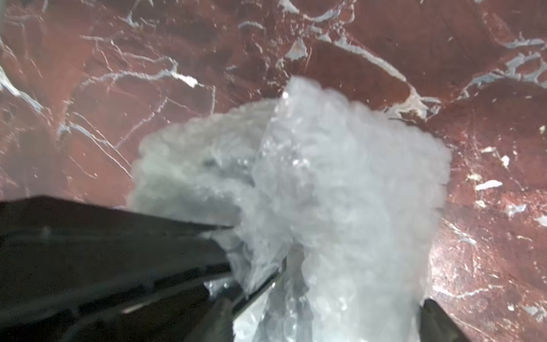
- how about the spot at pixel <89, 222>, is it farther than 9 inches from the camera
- no
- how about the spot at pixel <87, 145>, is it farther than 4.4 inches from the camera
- yes
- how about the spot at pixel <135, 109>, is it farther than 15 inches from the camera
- no
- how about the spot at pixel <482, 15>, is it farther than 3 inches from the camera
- yes
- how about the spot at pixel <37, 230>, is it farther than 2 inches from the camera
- yes
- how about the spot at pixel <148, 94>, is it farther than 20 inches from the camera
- no
